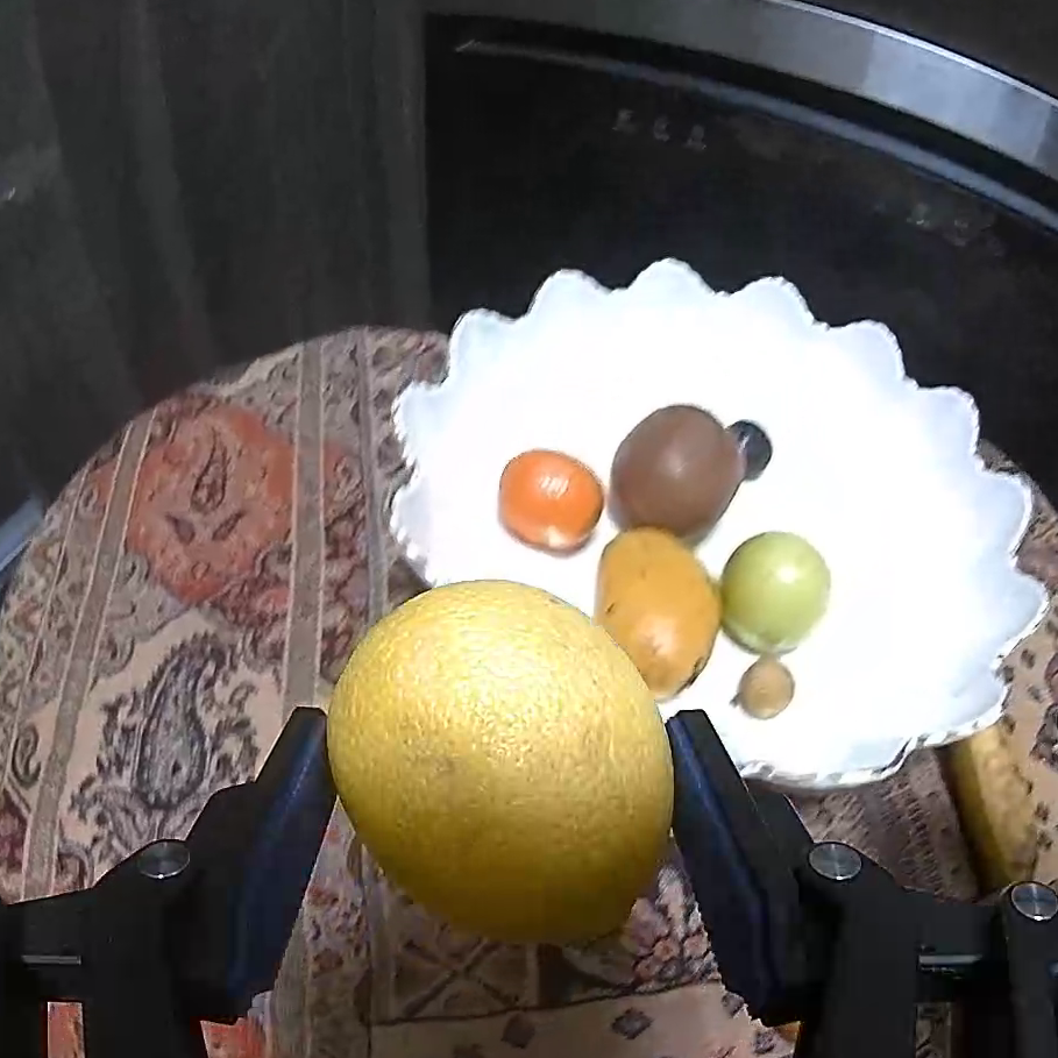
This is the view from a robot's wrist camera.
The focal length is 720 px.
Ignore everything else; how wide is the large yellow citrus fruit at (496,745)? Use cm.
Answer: Close to 5.0 cm.
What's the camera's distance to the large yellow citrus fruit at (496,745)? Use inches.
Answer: Roughly 3.6 in from the viewpoint.
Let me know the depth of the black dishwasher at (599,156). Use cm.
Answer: It's about 47.5 cm away.
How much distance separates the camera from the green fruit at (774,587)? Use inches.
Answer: 10.5 in from the camera.
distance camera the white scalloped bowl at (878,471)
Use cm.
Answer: The camera is 33.4 cm from the white scalloped bowl at (878,471).
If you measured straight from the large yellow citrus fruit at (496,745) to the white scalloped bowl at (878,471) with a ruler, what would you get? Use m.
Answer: Around 0.320 m.
